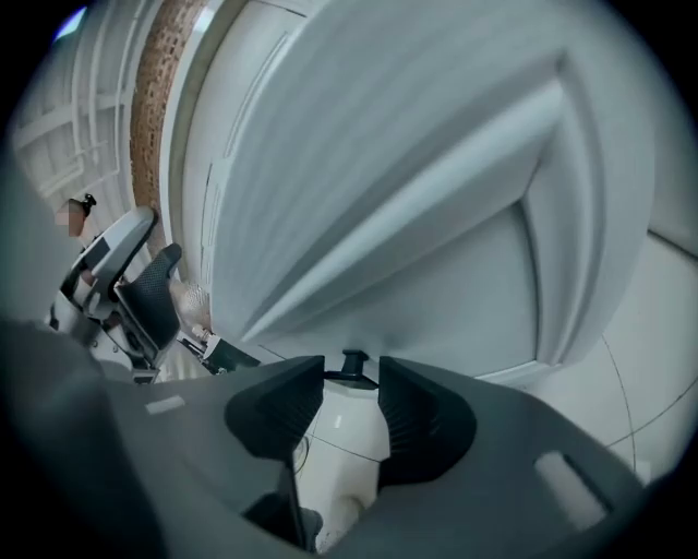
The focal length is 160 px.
Of pixel (208, 179) and pixel (213, 215), the more distant from the viewpoint is pixel (213, 215).
Taking depth into account, pixel (208, 179) and pixel (211, 234) are 16.3 cm apart.
The range from the camera to pixel (211, 234) is 35.7 cm.
